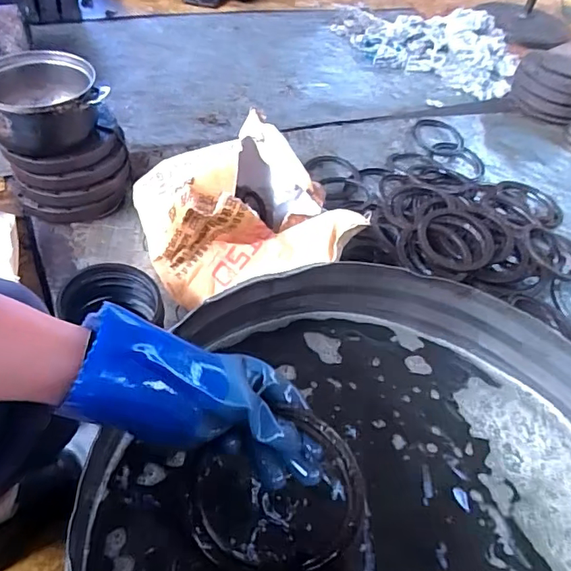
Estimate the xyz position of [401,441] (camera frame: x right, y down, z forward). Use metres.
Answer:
(0.117, 0.161, 0.550)

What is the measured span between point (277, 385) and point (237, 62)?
47.61 inches

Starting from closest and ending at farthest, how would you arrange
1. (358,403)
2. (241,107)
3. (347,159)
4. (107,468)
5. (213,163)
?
(107,468) < (358,403) < (213,163) < (347,159) < (241,107)

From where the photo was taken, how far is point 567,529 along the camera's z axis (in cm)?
52.9

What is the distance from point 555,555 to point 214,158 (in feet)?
2.381

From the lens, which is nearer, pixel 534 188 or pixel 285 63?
pixel 534 188

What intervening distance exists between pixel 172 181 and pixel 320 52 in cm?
83.8

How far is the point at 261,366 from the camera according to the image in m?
0.430

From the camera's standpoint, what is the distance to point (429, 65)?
1508 millimetres

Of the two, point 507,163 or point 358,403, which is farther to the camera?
point 507,163

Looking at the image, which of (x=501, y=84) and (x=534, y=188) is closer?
(x=534, y=188)

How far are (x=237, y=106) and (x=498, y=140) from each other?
69.1cm

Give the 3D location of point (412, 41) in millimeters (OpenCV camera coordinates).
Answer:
(380, -745, 1537)

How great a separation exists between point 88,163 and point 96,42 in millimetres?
713

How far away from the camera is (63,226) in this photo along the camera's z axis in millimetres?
940

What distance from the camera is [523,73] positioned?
4.471 feet

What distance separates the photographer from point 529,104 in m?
1.410

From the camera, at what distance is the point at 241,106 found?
1326 millimetres

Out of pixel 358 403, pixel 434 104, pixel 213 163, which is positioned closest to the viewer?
pixel 358 403

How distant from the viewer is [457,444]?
0.564 meters

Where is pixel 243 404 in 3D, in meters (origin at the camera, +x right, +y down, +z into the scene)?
(-0.034, 0.089, 0.385)

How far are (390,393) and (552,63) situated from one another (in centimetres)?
114.8

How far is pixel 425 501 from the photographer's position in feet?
1.707
